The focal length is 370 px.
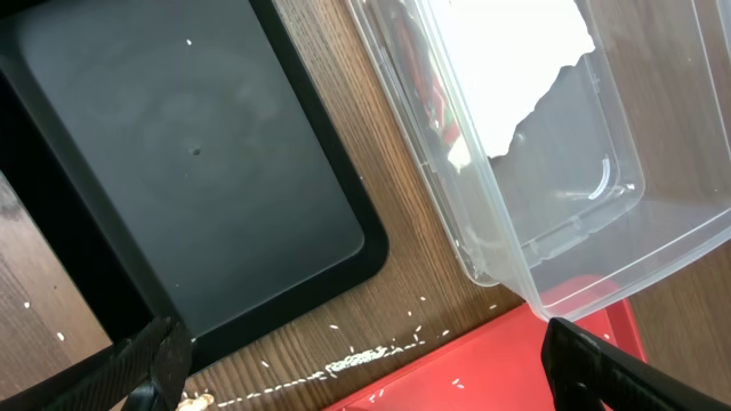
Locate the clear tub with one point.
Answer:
(548, 217)

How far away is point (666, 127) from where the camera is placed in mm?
350

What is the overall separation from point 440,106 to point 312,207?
0.123 metres

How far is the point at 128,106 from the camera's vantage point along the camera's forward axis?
0.846 feet

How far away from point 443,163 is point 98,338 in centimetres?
28.9

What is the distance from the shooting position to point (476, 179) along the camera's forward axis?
0.209 metres

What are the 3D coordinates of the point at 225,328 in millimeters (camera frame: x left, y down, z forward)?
(107, 92, 280)

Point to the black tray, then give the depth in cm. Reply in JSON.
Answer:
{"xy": [194, 171], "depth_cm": 26.9}

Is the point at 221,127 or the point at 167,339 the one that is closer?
the point at 167,339

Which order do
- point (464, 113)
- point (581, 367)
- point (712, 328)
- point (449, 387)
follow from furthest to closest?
point (712, 328) → point (449, 387) → point (464, 113) → point (581, 367)

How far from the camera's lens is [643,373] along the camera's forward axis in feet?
0.210

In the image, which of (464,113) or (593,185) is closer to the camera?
(464,113)

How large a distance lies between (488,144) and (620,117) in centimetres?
13.8

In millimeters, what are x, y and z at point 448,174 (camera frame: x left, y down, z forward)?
(-66, -26, 297)

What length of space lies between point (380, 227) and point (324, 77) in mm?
125

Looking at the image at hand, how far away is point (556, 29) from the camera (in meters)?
0.301

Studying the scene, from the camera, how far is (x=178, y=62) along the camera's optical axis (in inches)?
10.31

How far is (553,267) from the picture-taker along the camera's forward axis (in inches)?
12.52

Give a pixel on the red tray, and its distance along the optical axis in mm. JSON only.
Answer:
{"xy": [491, 371], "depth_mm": 327}

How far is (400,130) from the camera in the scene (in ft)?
0.977
